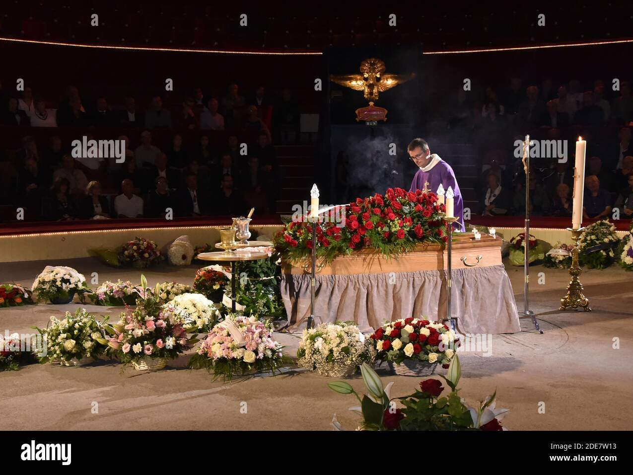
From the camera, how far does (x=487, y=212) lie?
1314 cm

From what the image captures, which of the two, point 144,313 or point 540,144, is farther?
point 540,144

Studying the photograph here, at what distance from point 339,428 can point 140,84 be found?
1370cm

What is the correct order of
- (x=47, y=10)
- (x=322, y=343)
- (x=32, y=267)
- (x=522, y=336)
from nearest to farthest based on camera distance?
1. (x=322, y=343)
2. (x=522, y=336)
3. (x=32, y=267)
4. (x=47, y=10)

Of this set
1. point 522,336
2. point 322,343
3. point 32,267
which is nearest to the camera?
point 322,343

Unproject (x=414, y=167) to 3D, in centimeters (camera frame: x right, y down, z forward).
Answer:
(182, -130, 1399)

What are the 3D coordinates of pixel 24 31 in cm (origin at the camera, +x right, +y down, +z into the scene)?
(-500, -354, 1297)

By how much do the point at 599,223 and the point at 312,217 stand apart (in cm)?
628

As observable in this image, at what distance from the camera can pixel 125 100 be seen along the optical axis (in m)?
14.3

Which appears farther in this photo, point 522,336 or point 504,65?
point 504,65

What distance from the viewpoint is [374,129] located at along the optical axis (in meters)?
13.6

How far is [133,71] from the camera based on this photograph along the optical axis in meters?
15.4

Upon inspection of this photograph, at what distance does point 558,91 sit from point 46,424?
37.8 ft

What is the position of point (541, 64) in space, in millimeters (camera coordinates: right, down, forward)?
(4535, -3489, 15221)

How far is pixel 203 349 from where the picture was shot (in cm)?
570

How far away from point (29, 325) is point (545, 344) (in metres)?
4.95

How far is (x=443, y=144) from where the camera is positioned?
46.9 feet

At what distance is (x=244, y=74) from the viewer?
16.2 meters

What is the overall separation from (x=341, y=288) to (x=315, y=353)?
1.41 meters

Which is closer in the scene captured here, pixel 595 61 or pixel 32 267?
pixel 32 267

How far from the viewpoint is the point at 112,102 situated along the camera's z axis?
1514 cm

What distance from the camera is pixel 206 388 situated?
5327 mm

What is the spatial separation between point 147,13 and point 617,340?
462 inches
